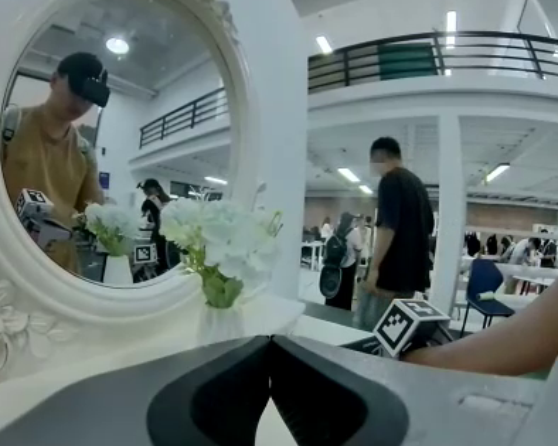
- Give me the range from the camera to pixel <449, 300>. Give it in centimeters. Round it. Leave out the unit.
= 189
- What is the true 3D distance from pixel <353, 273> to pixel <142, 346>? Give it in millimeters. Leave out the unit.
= 2932
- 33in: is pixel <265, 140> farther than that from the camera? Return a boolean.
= false
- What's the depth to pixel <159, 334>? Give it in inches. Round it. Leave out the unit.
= 13
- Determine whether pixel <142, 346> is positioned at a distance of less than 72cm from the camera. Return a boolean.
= true
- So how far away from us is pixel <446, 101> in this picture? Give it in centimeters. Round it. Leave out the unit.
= 190
